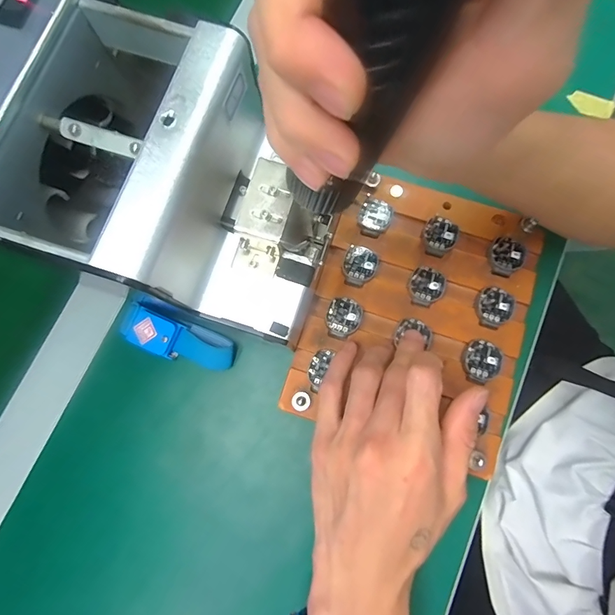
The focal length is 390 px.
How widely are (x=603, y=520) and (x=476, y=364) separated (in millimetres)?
263

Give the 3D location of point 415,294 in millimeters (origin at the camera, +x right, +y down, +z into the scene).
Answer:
(77, -9, 275)

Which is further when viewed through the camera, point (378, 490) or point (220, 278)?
point (220, 278)

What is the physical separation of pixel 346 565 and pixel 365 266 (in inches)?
7.10

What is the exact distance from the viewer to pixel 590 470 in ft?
1.275

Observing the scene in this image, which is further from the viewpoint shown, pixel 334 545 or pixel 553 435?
pixel 553 435

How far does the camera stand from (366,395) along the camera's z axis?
22.2 centimetres

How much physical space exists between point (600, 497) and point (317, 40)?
0.478 metres

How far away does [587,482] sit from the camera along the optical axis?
387 mm

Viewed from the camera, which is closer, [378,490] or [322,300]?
[378,490]

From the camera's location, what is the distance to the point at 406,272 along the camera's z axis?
11.04 inches

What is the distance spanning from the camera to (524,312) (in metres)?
0.271

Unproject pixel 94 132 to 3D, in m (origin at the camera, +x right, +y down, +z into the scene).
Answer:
(-0.097, -0.080, 0.179)

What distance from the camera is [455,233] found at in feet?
0.919

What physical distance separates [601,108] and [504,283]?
0.186 metres

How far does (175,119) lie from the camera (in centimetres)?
16.4

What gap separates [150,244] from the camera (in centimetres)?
15.5

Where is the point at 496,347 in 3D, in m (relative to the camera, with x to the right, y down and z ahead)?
(0.130, 0.027, 0.265)

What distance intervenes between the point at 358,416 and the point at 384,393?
0.064 feet

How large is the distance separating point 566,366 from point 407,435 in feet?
1.159

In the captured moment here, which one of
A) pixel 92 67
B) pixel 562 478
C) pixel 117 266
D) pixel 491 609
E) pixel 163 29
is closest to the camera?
pixel 117 266

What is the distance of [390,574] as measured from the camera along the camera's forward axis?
8.08 inches

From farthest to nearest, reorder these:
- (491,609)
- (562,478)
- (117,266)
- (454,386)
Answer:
(491,609) > (562,478) > (454,386) > (117,266)
